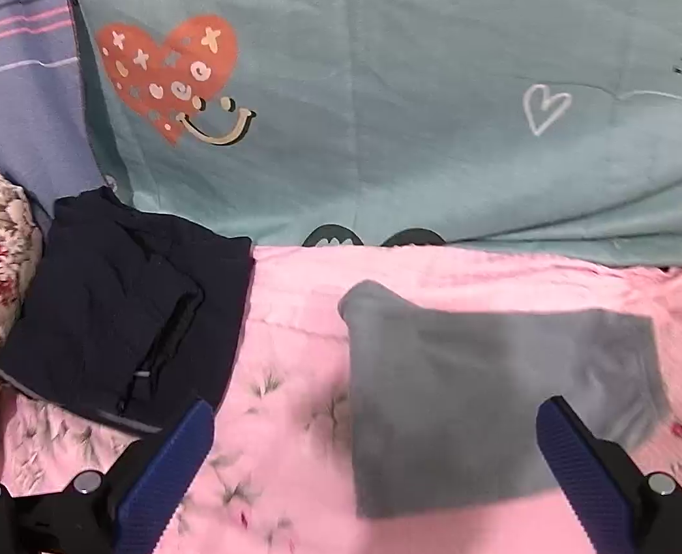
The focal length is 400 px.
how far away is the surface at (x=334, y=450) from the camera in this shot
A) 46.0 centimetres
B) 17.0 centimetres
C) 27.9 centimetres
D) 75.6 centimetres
C)
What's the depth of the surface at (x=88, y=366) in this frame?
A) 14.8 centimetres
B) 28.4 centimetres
B)
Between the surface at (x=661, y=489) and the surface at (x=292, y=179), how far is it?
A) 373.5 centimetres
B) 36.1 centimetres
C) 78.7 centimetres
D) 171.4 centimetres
B)
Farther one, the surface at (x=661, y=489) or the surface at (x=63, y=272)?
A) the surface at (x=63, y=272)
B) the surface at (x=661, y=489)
A)
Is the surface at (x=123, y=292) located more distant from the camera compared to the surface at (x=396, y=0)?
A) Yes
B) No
A)
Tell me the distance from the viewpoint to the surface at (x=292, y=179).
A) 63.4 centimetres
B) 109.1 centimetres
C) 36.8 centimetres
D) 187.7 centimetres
C)
